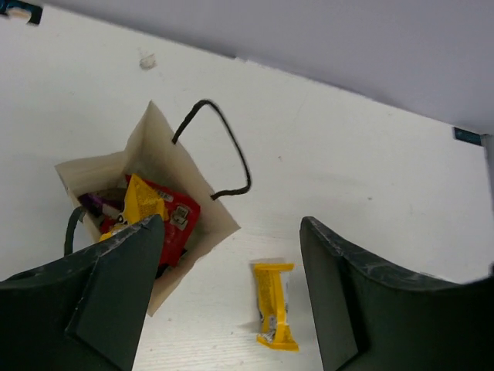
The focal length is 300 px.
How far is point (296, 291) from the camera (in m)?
0.498
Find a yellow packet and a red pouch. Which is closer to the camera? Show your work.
Yellow packet: at (272, 276), depth ≈ 46.0 cm
Red pouch: at (184, 210), depth ≈ 30.9 cm
Compare the depths: 30.9 < 46.0
Answer: red pouch
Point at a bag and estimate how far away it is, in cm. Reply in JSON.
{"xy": [153, 154], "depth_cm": 29.3}
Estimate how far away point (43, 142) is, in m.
0.406
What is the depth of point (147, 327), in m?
0.408
